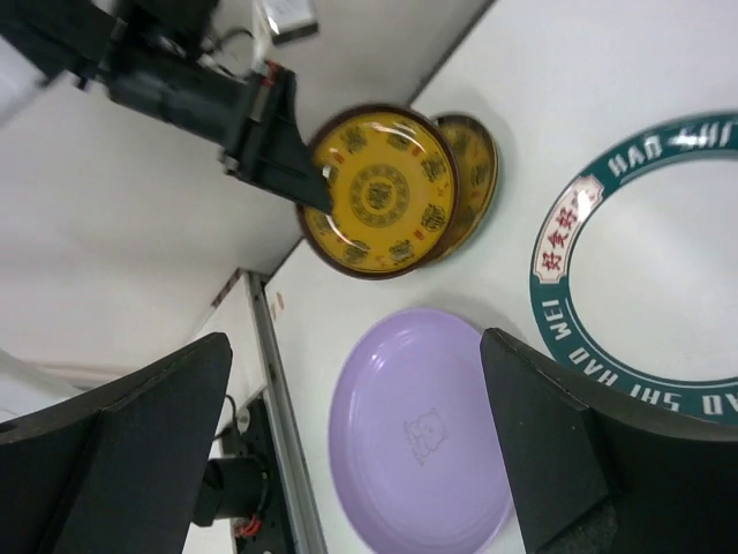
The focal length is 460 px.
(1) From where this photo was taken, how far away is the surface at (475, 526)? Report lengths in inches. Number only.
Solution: 12.4
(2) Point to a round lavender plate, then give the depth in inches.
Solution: (421, 439), 14.7 inches
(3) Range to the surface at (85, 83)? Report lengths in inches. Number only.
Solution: 13.2
